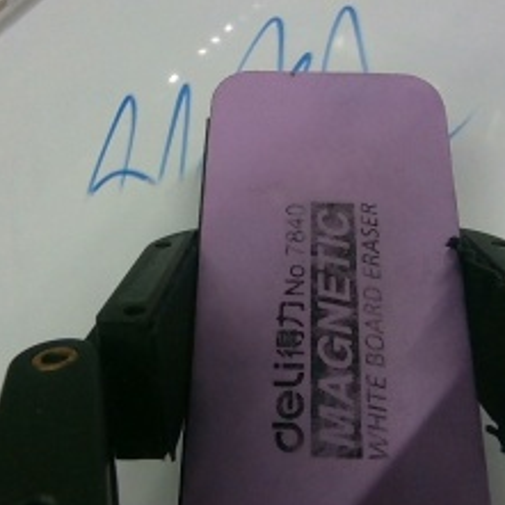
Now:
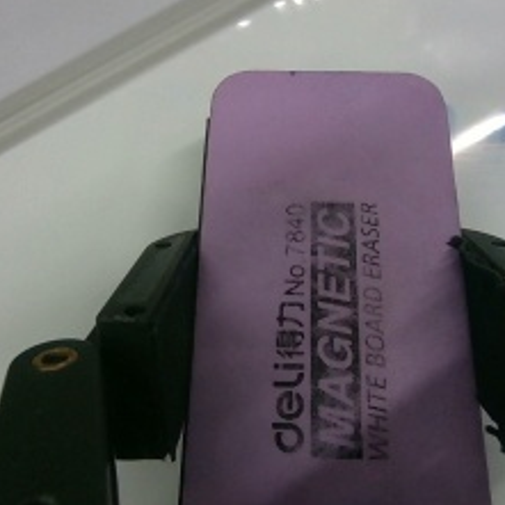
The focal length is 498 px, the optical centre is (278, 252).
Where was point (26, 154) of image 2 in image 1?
out of view
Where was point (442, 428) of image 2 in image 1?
moved
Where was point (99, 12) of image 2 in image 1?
out of view
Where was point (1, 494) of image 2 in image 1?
on the gripper
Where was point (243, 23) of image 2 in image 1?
out of view
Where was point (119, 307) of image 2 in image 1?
on the gripper
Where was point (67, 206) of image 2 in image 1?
out of view
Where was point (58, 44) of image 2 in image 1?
out of view
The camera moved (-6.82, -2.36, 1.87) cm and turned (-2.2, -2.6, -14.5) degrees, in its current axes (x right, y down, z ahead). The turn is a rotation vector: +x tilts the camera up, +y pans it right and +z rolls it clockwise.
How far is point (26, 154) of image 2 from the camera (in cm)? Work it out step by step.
Match in image 1: out of view, so can't triangulate
Estimated depth ≈ 14.8 cm
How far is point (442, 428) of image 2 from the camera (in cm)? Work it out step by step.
Match in image 1: it moved, so can't triangulate
Estimated depth ≈ 7.7 cm
